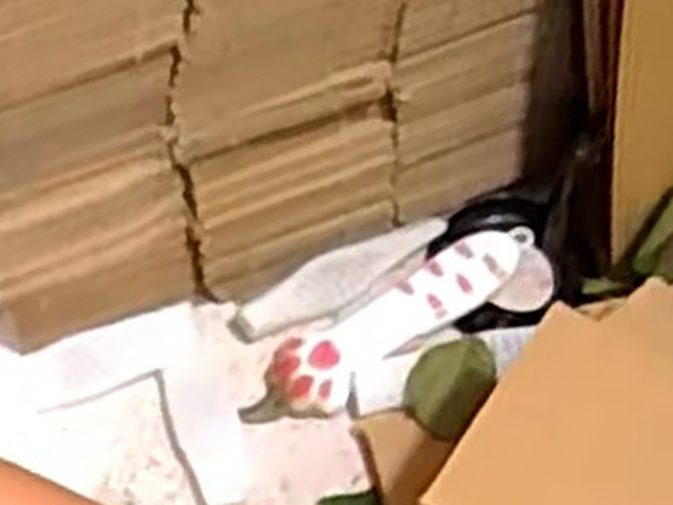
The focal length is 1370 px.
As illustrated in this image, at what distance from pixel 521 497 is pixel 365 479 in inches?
4.32

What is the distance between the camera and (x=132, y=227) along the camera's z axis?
515mm

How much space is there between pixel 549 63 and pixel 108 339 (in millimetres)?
204

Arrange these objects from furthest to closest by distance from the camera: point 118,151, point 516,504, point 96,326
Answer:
point 96,326, point 118,151, point 516,504

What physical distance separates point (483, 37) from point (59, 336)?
0.204m

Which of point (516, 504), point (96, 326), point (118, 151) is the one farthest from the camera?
point (96, 326)

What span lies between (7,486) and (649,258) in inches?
11.03

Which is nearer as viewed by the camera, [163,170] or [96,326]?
[163,170]

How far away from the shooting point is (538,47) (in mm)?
525

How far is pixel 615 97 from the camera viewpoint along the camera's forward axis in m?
0.502

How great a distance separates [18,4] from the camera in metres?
0.406

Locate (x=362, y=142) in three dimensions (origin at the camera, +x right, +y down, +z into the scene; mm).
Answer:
(10, -41, 528)

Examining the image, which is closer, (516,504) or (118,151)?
(516,504)

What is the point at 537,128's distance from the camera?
560 millimetres

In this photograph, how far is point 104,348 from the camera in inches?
21.74

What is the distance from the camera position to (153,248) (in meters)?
0.529

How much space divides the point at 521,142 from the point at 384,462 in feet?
0.468

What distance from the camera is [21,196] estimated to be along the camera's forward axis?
0.475 metres

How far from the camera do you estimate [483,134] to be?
0.550m

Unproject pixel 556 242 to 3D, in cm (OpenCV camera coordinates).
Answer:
(9.2, -0.4, 58.2)

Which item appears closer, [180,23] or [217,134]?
[180,23]

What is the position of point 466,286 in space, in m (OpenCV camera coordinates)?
(0.051, 0.014, 0.544)

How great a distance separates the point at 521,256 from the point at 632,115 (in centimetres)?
8.4
